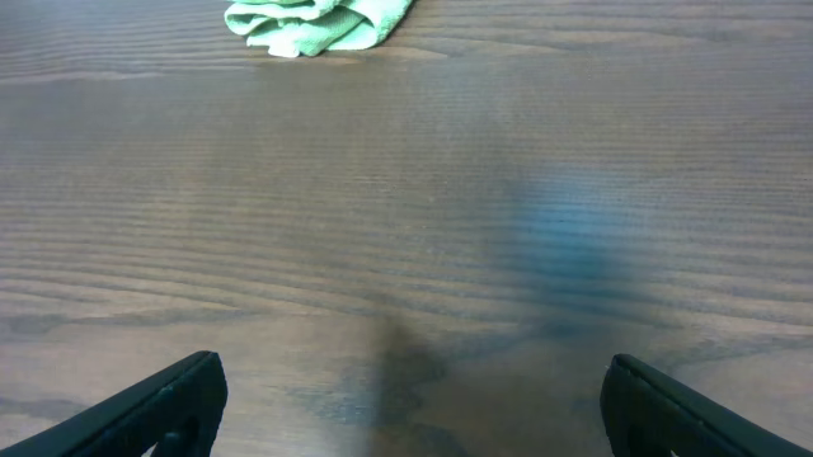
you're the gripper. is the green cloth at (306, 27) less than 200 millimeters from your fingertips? no
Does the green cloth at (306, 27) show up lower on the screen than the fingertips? no
